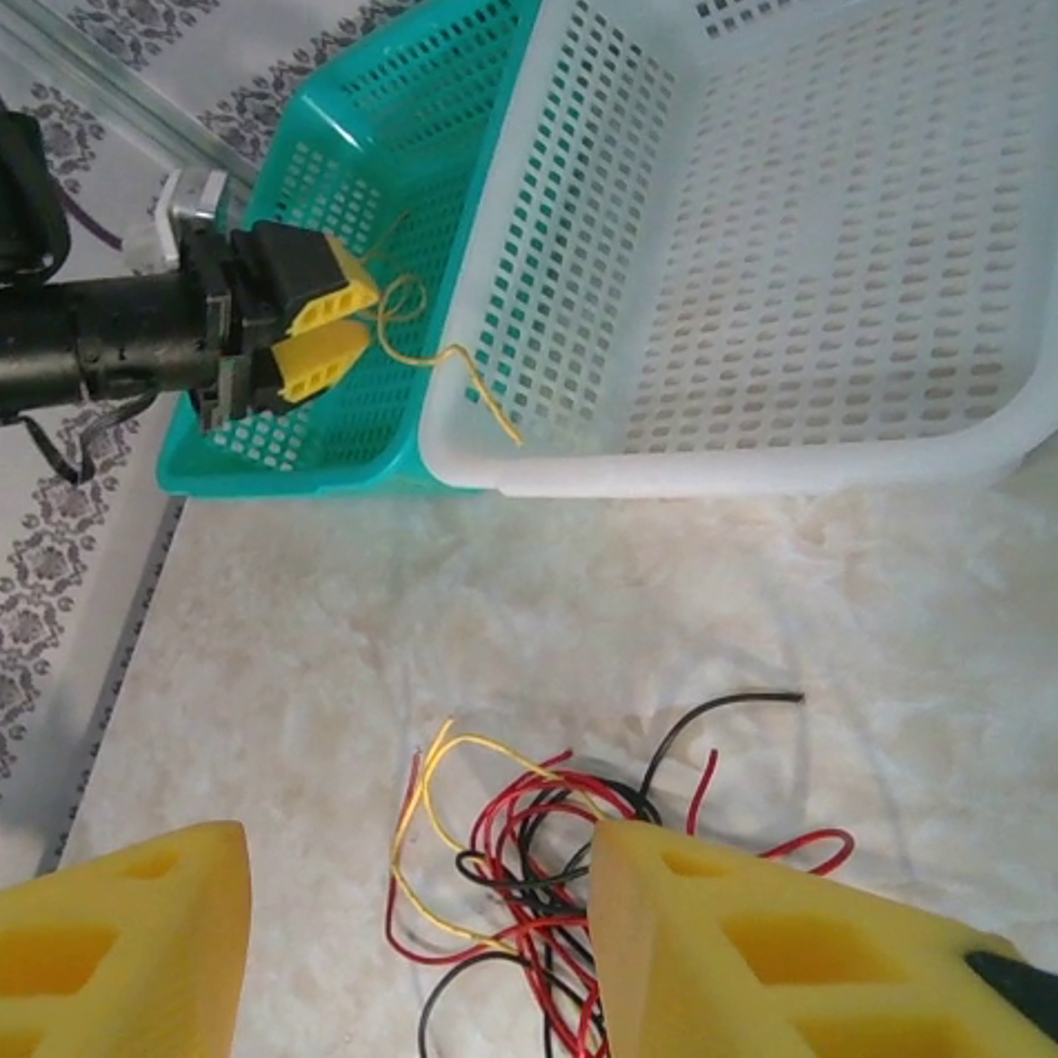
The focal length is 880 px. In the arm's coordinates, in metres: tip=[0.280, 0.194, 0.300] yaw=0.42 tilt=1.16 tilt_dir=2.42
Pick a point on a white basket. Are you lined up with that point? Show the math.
White basket: at (796, 234)
Going straight down, the gripper lands at: (1040, 983)
Offset right in the picture ≈ 0.004 m
Offset up in the picture ≈ 0.329 m
Picture right, in the arm's axes = (cos(yaw), sin(yaw)) = (cos(0.42), sin(0.42)) = (0.913, 0.408)
Picture up, in the arm's axes = (-sin(yaw), cos(yaw)) = (-0.408, 0.913)
Move = offset right × picture right + offset up × picture up = 0.004 × (0.913, 0.408) + 0.329 × (-0.408, 0.913) = (-0.131, 0.302) m
Target = tip + move = (0.280, 0.194) + (-0.131, 0.302) = (0.149, 0.496) m
Distance to move = √((-0.131)² + 0.302²) = 0.329 m
Lined up (within 0.02 m)? 0.329 ≥ 0.02, so no
